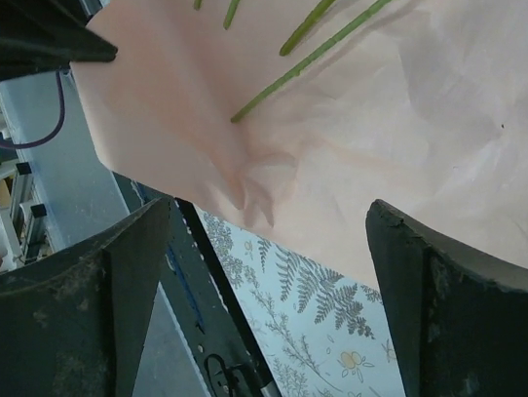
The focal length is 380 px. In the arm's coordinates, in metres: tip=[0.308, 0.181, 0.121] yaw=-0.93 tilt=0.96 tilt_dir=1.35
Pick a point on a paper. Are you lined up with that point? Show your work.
Paper: at (443, 114)
Spot straight below the gripper: (395, 163)
Offset right in the picture: about 0.026 m
Offset up in the picture: about 0.030 m
Picture right, in the arm's axes = (cos(yaw), sin(yaw)) = (cos(-0.93), sin(-0.93)) = (0.598, -0.802)
Picture up, in the arm's axes = (-sin(yaw), cos(yaw)) = (0.802, 0.598)
Move = offset right * picture right + offset up * picture up = 0.026 * (0.598, -0.802) + 0.030 * (0.802, 0.598) = (0.040, -0.003) m
New position = tip + move = (0.308, 0.181) + (0.040, -0.003) = (0.348, 0.178) m
Length of the move = sqrt(0.040^2 + (-0.003)^2) = 0.040 m
Lined up (within 0.02 m)? 0.040 >= 0.02, so no
